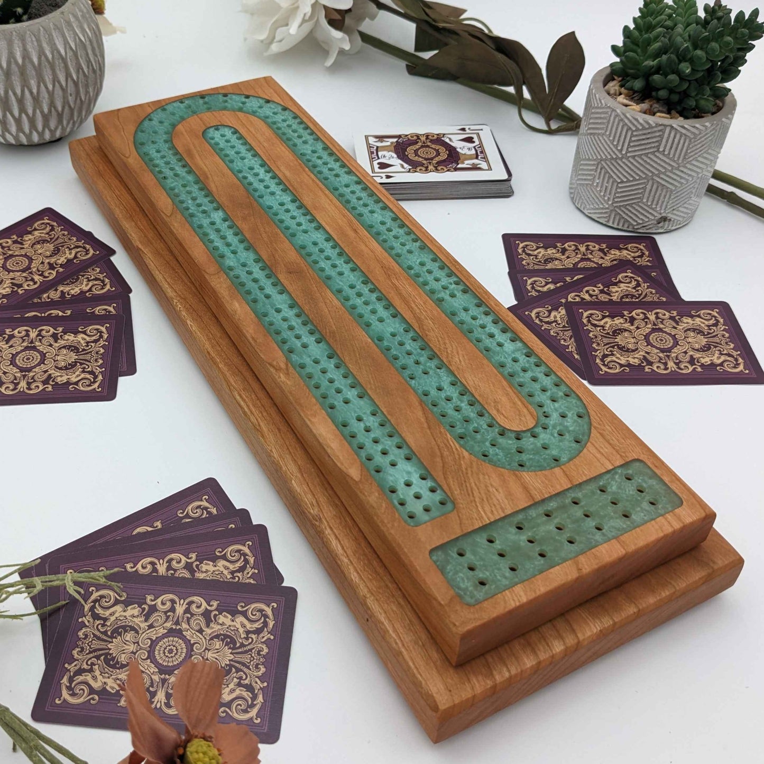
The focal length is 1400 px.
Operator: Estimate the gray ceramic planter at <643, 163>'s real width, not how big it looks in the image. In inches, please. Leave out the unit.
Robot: 3.4
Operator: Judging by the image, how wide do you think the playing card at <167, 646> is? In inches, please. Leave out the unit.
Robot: 2.2
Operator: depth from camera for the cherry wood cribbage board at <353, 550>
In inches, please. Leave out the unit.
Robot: 21.2
